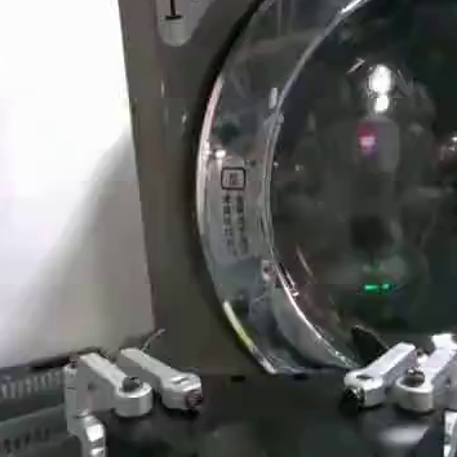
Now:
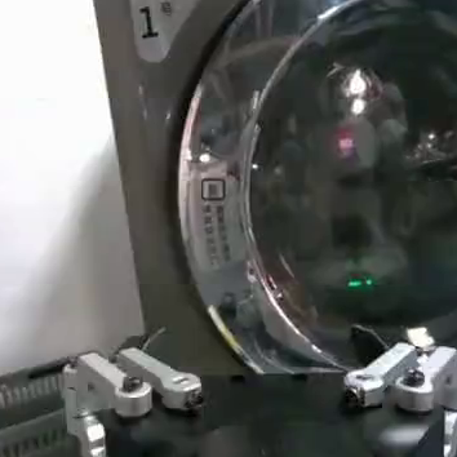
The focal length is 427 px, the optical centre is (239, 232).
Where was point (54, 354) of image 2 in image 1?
[61, 348]
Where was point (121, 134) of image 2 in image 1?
[139, 122]
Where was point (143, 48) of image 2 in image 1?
[166, 34]
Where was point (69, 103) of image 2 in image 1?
[85, 97]
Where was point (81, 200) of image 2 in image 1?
[93, 195]
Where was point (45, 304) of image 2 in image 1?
[52, 297]
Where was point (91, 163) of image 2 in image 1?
[104, 158]
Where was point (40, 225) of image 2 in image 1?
[51, 218]
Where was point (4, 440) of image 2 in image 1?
[4, 432]
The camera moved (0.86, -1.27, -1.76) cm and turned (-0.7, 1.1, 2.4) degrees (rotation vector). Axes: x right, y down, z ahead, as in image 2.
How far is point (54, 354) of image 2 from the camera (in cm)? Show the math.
Same point in image 1: (61, 348)
Lens distortion: small
With the camera's turn undone = (61, 348) rotated by (0.7, -1.1, -2.4) degrees = (57, 351)
Shift in x = 57 - 54 = 3 px, too small to triangulate
Estimated depth ≈ 138.0 cm
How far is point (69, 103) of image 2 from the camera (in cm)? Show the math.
Same point in image 1: (85, 97)
Lens distortion: small
With the camera's turn undone = (85, 97) rotated by (0.7, -1.1, -2.4) degrees = (69, 97)
Shift in y = 97 - 103 = -6 px, too small to triangulate
Estimated depth ≈ 127.3 cm
